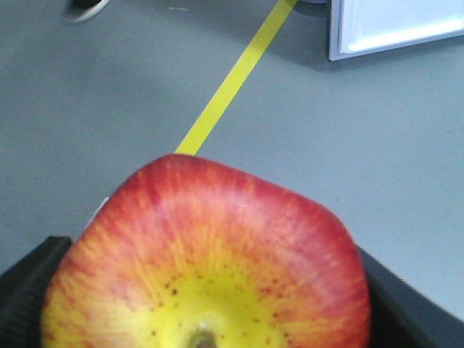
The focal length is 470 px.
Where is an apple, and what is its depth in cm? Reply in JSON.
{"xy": [204, 266], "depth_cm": 9.3}
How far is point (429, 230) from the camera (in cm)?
102.0
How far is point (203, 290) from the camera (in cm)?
9.2
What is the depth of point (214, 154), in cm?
122.6
